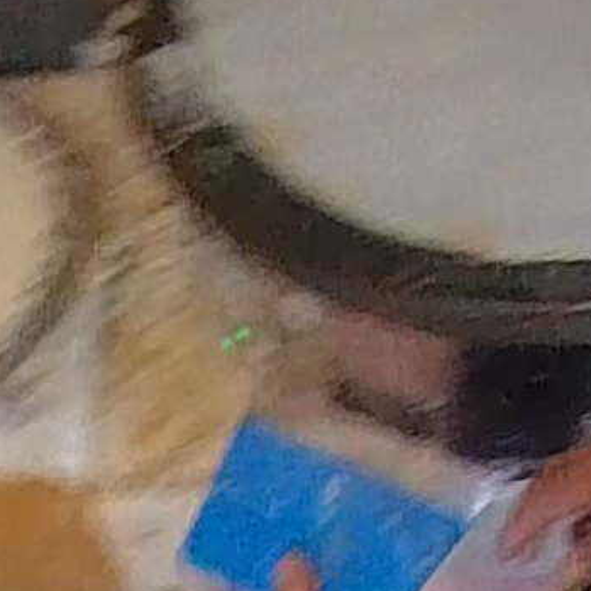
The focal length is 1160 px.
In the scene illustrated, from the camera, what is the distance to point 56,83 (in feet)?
3.893

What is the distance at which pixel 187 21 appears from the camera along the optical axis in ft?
2.740

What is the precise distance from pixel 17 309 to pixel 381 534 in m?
0.514

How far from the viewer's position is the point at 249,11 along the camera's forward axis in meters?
0.859

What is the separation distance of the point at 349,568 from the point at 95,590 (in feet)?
3.134

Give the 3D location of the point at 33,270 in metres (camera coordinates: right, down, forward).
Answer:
(-0.217, -0.021, 0.964)

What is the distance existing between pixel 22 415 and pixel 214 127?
34.4cm

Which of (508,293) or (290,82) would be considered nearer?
(508,293)

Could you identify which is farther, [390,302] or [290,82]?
[290,82]

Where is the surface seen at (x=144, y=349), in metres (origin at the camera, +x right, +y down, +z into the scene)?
(-0.133, 0.048, 1.028)

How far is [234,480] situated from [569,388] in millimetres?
334

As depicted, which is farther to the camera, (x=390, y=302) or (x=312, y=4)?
(x=312, y=4)

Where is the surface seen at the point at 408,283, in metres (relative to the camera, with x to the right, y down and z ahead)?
(0.071, -0.007, 0.717)

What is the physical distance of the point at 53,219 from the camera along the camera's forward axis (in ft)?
3.211

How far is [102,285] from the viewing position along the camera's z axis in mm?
1064

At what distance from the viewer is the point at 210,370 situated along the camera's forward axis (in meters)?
1.008

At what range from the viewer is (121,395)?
1.008 m

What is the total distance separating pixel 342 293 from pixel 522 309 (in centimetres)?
11.2

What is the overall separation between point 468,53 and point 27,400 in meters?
0.477

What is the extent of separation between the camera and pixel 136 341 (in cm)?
103.3

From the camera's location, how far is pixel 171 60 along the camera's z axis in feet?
2.688
